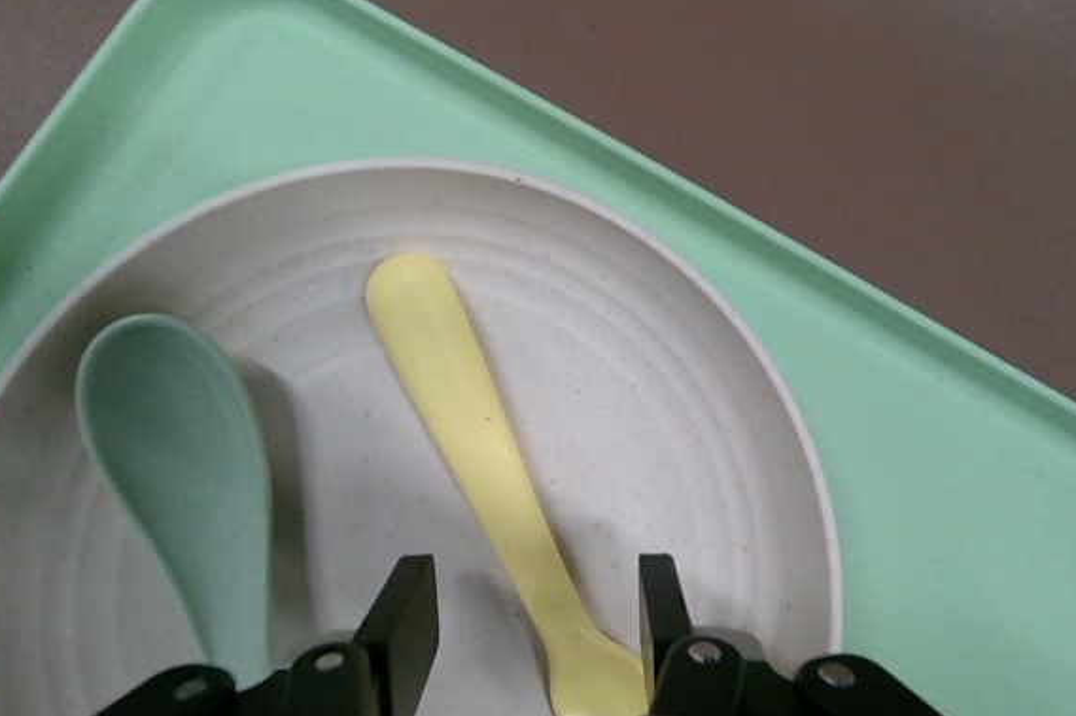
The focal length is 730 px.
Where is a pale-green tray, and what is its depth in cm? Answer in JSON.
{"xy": [1010, 526], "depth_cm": 20.0}
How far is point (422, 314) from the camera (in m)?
0.183
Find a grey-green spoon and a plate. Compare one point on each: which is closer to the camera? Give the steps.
Grey-green spoon: pixel (171, 431), depth ≈ 16.5 cm
Plate: pixel (659, 422), depth ≈ 19.3 cm
Depths: 16.5 < 19.3
Answer: grey-green spoon
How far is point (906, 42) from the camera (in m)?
0.224
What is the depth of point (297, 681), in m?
0.112
